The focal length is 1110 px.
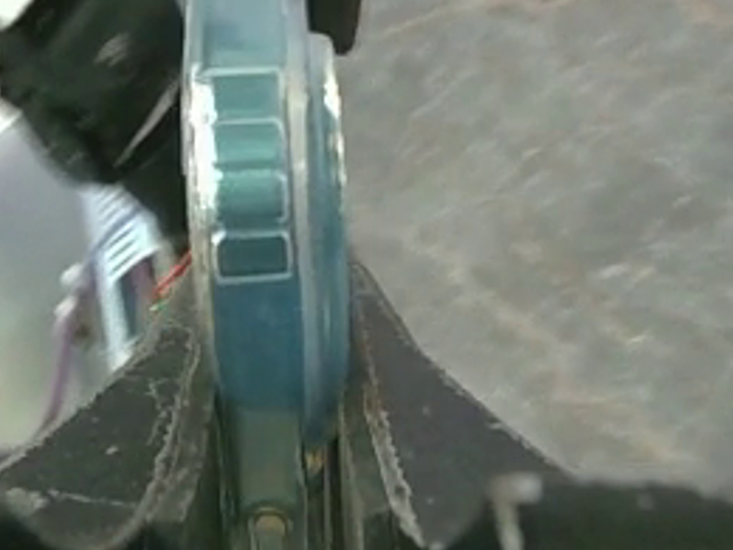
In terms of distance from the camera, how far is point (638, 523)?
0.117 ft

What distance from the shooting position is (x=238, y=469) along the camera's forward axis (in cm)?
10.6

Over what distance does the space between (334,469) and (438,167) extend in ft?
1.27

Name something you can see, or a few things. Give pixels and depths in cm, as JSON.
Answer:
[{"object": "table", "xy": [675, 162], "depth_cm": 41.8}]

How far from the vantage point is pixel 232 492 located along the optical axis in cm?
10.7

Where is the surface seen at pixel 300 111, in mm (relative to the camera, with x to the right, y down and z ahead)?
(-6, -14, 93)

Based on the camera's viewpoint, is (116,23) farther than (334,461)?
Yes

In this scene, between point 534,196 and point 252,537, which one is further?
point 534,196

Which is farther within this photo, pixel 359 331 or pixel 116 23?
pixel 116 23

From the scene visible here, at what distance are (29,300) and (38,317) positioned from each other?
0.02m

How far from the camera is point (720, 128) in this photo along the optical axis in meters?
0.42

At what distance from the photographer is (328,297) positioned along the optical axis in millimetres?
101

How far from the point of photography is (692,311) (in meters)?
0.38

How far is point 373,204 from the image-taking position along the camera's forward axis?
0.50 m

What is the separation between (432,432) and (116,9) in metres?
0.40

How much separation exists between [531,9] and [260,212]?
1.477 feet

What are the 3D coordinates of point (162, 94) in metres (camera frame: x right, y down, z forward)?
(-0.089, -0.078, 0.469)

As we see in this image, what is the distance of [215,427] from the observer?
0.326ft
